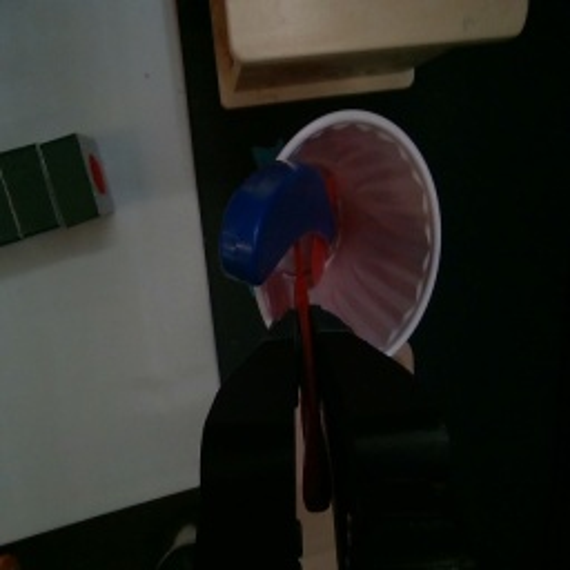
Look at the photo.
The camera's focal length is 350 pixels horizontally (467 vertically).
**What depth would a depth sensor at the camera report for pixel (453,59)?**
28.7 cm

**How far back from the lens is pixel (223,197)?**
26.2 cm

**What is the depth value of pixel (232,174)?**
26.1 cm

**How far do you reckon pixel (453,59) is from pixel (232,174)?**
19.7 cm

